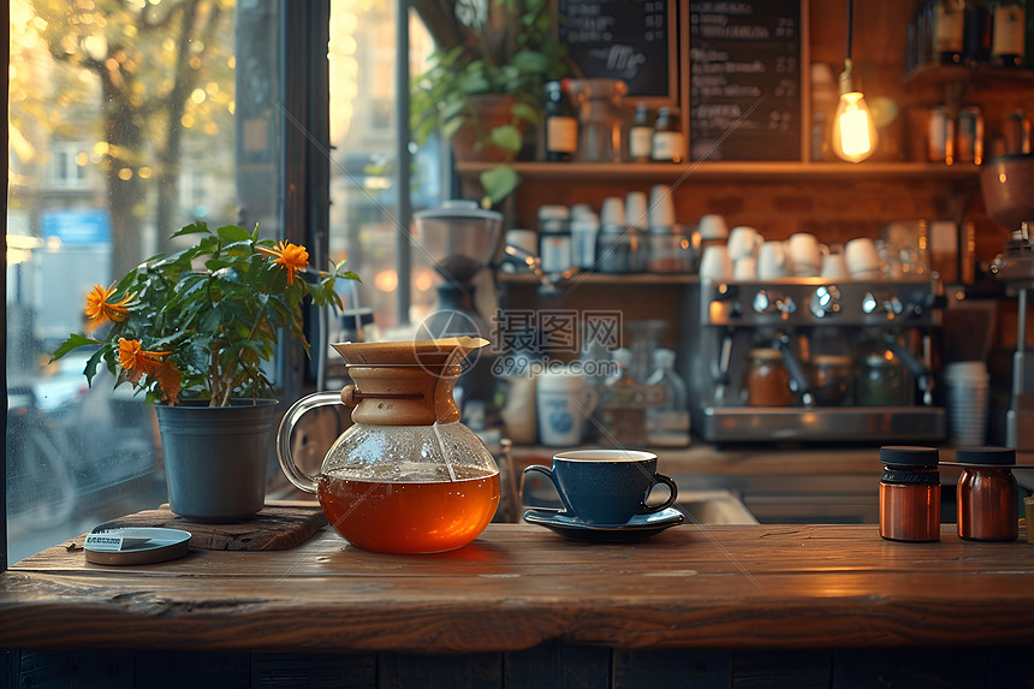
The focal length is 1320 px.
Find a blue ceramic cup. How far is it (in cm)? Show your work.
Location: (606, 483)
Edges: (524, 471), (677, 491)
Span in the image = sqrt((677 - 524)^2 + (491 - 471)^2) = 154 px
Real span: about 14.5 cm
Distance = focal length * real span / span in the image = 1320 * 14.5 / 154 = 124.3 cm
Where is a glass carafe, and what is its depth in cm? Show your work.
Location: (402, 451)
Edges: (385, 343), (416, 552)
Span in the image = sqrt((416 - 385)^2 + (552 - 343)^2) = 211 px
Real span: about 19.2 cm
Distance = focal length * real span / span in the image = 1320 * 19.2 / 211 = 120.1 cm
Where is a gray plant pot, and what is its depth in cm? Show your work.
Location: (217, 458)
Edges: (208, 522), (223, 407)
Span in the image = sqrt((223 - 208)^2 + (522 - 407)^2) = 116 px
Real span: about 10.9 cm
Distance = focal length * real span / span in the image = 1320 * 10.9 / 116 = 124.0 cm
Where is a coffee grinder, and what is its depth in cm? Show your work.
Location: (456, 293)
Edges: (453, 200), (477, 428)
Span in the image = sqrt((477 - 453)^2 + (428 - 200)^2) = 229 px
Real span: about 43.0 cm
Distance = focal length * real span / span in the image = 1320 * 43.0 / 229 = 247.9 cm
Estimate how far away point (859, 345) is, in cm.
272.4
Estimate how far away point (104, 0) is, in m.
1.491
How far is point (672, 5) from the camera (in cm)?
305.1
